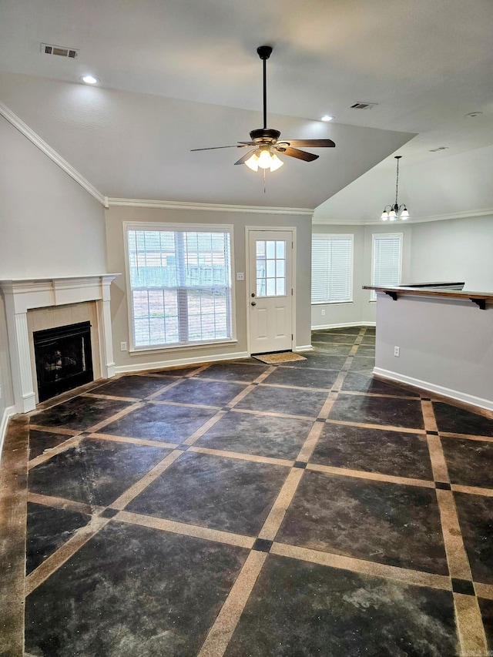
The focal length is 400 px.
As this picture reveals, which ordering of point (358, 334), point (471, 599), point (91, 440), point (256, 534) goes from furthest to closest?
point (358, 334) → point (91, 440) → point (256, 534) → point (471, 599)

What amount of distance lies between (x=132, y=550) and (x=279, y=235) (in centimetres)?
527

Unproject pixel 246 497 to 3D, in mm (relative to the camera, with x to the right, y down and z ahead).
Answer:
(3, 1111, 2596)

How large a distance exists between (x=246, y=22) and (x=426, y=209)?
6.45 m

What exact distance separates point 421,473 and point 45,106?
14.8 ft

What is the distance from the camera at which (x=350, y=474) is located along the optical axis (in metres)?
2.87

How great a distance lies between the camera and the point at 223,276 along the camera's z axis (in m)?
6.20

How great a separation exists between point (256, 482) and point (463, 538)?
4.17ft

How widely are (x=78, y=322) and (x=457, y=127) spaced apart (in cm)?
515

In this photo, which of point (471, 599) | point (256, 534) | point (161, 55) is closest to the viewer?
point (471, 599)

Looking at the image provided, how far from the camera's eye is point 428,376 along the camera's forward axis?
15.3 feet

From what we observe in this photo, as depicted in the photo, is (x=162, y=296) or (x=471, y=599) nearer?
(x=471, y=599)

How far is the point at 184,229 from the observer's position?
19.1 feet

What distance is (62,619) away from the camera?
5.64ft

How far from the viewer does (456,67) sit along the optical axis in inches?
121

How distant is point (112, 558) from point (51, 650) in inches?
20.1

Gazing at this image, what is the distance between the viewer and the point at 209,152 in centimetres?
472

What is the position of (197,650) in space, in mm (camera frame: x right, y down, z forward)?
(-193, 1271, 1562)

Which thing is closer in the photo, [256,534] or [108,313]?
[256,534]

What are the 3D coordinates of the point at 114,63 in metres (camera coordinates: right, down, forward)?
(-1.00, -2.00, 2.99)

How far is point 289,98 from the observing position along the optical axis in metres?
3.65

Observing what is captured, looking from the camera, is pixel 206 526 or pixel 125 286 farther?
pixel 125 286

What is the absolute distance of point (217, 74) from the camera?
3176 millimetres
